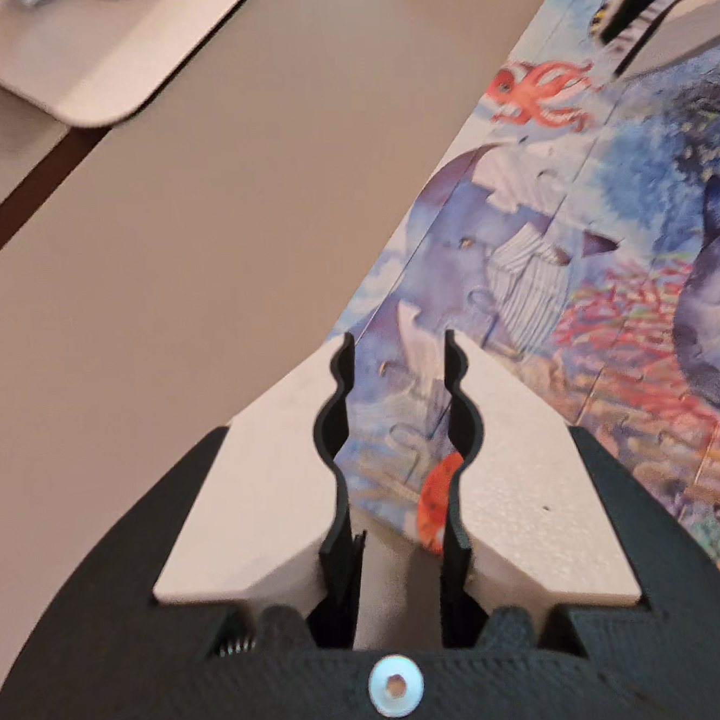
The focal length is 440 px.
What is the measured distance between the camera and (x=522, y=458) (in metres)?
0.082

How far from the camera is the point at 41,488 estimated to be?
0.192 m

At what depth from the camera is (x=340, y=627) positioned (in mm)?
157

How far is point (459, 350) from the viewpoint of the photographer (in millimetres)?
120

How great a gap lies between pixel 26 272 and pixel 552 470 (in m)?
0.253

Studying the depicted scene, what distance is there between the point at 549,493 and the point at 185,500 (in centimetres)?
6.4

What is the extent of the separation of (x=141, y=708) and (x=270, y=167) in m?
0.223

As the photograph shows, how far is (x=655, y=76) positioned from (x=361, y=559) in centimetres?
26.3

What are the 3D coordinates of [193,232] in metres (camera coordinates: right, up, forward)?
(-0.077, 0.059, 0.222)

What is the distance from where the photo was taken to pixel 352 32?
0.811ft

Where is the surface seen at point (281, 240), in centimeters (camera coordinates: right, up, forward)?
(-3.5, 5.4, 21.3)

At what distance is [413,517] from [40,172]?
254mm

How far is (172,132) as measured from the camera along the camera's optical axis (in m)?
0.243

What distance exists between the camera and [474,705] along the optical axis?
0.045m

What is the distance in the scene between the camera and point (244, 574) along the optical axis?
0.065m

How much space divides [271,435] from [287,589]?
0.033 meters

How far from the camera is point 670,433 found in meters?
0.158

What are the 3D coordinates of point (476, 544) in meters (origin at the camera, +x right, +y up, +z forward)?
(0.019, -0.029, 0.066)
